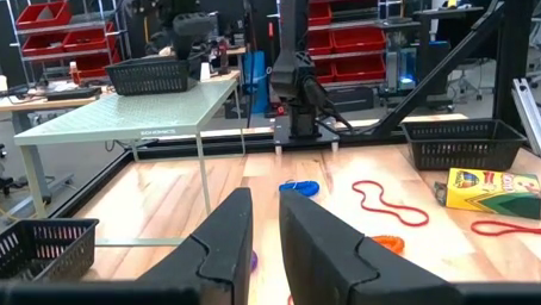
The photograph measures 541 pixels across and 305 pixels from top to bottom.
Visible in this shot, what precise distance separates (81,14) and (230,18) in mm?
1786

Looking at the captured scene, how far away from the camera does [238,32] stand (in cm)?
409.1

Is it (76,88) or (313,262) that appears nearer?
(313,262)

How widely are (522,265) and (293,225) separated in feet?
1.32

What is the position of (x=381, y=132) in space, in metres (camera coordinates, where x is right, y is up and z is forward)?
(0.208, 0.038, 0.755)

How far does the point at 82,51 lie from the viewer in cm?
449.7

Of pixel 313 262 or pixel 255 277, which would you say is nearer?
pixel 313 262

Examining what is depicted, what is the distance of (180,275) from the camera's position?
60mm

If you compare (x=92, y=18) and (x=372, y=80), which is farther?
(x=92, y=18)

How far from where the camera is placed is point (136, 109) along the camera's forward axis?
531 mm

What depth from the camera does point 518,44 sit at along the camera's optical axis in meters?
0.69

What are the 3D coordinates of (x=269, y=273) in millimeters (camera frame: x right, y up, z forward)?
(-2, -126, 409)

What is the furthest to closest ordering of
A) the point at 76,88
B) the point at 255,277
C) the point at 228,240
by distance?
1. the point at 76,88
2. the point at 255,277
3. the point at 228,240

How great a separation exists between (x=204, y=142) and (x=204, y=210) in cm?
28.5

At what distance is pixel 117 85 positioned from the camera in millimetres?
642

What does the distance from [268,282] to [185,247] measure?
343mm

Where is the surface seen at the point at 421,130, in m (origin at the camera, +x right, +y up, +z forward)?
(0.283, 0.042, 0.761)

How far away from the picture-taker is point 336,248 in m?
0.07

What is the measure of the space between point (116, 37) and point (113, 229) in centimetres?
473.1

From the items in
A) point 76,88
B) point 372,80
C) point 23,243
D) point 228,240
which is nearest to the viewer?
point 228,240

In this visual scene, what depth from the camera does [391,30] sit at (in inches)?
146.42

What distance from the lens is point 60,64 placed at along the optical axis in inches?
176.74

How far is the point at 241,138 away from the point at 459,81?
3521mm
